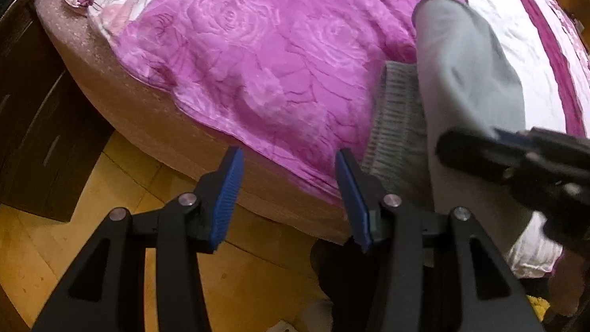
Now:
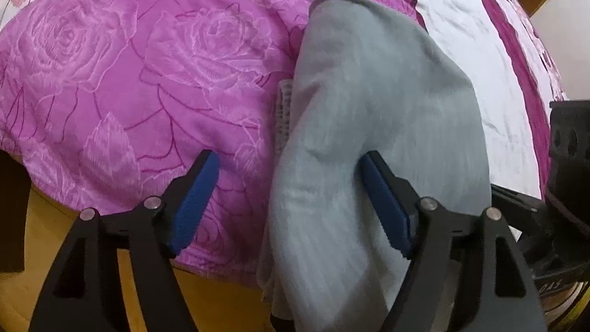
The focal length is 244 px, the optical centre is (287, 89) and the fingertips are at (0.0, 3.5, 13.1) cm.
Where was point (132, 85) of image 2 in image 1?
[281, 53]
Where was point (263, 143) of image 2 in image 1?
[368, 99]
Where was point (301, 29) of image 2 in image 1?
[392, 35]
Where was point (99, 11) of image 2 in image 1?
[249, 2]
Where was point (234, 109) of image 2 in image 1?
[349, 77]
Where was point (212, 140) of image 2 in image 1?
[336, 90]
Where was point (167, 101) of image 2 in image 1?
[308, 64]
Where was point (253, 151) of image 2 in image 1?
[362, 101]
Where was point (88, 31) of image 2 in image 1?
[245, 15]
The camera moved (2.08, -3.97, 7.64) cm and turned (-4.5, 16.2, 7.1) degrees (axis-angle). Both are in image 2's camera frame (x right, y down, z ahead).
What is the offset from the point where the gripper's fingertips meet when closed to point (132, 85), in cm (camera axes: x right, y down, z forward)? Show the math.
Same point in image 1: (281, 53)
Lens distortion: too large to triangulate
Depth by eye ≈ 11.3 cm
Right of the camera ≈ -8.4 cm
Down from the camera ≈ -0.2 cm
From the fingertips = (right, down, depth) - fingertips = (-8.4, -0.2, 11.3) - (0.0, 3.5, 13.1) = (-8.4, -3.7, -1.8) cm
Between the fingers? no
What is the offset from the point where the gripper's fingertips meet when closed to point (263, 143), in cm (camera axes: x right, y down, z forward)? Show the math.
Same point in image 1: (368, 99)
Lens distortion: small
With the camera's turn undone = (368, 99) rotated by (4.5, -16.2, -7.1) degrees = (296, 74)
Parallax in y = 74 - 143 = -69 px
Pixels from centre = 74 - 89 = -15 px
Depth = (focal length × move down - pixels from centre × move ahead) / parallax = (244 × (-3.97) - (-15) × 7.64) / (-69) = (-968.68 - (-114.6)) / (-69) = -854.08 / (-69) = 12.4 cm
Right of the camera = (x - centre x) × depth / focal length = (263 - 287) × 12.4 / 244 = -1.2 cm
Down from the camera = (y - centre y) × depth / focal length = (143 - 89) × 12.4 / 244 = 2.7 cm
From the fingertips = (right, down, depth) - fingertips = (-1.2, 2.7, 12.4) - (0.0, 3.5, 13.1) = (-1.2, -0.8, -0.7) cm
Between the fingers? yes
